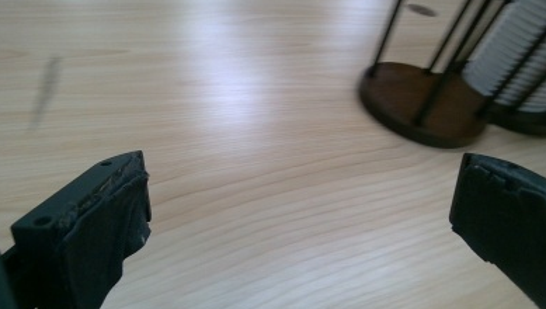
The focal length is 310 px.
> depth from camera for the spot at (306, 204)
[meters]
approx. 0.172 m
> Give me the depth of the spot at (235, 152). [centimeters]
approx. 19.2 cm
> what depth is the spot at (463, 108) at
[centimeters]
approx. 25.3 cm
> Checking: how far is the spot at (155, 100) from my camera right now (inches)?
approx. 8.5 in
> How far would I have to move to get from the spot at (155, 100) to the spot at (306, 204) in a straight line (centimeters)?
approx. 13.0 cm
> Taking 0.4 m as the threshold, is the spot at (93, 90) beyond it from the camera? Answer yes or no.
no
